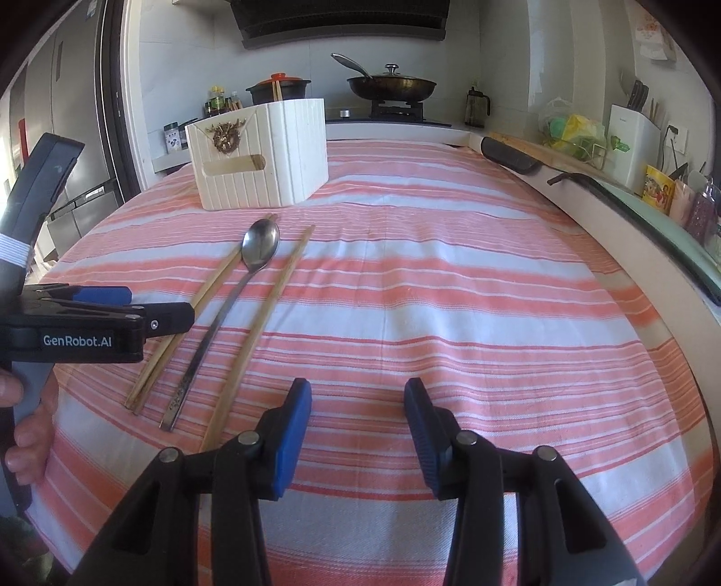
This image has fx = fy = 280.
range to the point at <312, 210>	27.7 cm
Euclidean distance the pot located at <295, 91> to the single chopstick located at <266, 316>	101.2 cm
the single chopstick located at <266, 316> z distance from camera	16.2 cm
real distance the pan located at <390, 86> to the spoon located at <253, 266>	85.2 cm
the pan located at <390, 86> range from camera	66.6 cm
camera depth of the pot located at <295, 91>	75.3 cm
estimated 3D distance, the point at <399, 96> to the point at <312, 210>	77.2 cm
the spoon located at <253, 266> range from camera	20.2 cm
